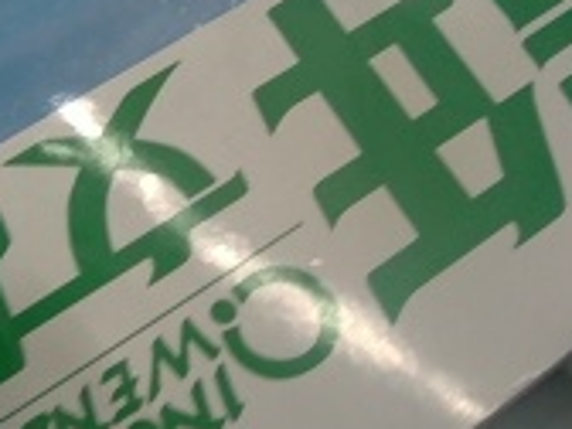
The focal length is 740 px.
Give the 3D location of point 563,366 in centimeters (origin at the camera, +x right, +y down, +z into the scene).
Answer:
(3.9, 2.1, 10.7)

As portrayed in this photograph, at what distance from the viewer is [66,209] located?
107mm

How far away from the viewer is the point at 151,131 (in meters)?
0.113

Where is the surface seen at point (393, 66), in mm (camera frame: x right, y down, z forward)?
(16, -23, 118)

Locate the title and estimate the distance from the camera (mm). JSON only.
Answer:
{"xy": [451, 134], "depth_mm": 112}

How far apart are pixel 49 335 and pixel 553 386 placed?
0.231 feet

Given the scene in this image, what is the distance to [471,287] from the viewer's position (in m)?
0.101

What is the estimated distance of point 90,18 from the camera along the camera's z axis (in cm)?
12.4

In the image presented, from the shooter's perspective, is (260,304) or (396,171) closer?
(260,304)

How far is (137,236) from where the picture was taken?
0.105m

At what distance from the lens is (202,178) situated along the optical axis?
10.9cm

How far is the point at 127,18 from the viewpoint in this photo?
0.124 m

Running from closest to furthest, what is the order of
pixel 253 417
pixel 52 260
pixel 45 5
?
pixel 253 417 < pixel 52 260 < pixel 45 5

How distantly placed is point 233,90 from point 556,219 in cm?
5.1

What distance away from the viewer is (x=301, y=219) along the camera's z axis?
99mm

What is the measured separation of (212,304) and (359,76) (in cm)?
4.8

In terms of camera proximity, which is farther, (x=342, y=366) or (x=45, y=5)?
(x=45, y=5)
